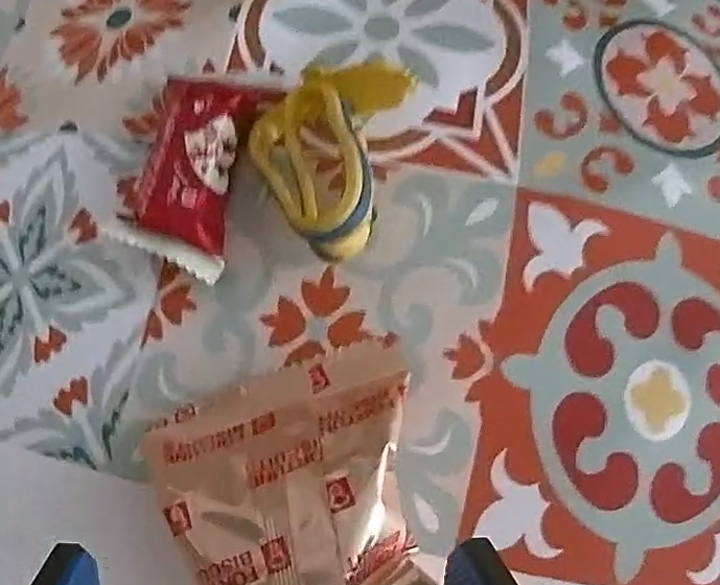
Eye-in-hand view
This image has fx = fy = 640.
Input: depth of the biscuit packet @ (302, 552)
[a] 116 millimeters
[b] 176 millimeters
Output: a
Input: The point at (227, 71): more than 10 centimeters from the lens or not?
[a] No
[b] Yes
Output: b
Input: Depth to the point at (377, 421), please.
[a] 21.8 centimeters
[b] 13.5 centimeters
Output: b
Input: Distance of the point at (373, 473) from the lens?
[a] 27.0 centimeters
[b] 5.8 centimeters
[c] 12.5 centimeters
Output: c
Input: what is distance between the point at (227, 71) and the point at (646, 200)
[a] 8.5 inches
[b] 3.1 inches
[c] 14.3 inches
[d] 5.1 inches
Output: d
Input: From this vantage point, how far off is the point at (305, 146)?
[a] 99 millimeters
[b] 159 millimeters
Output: b
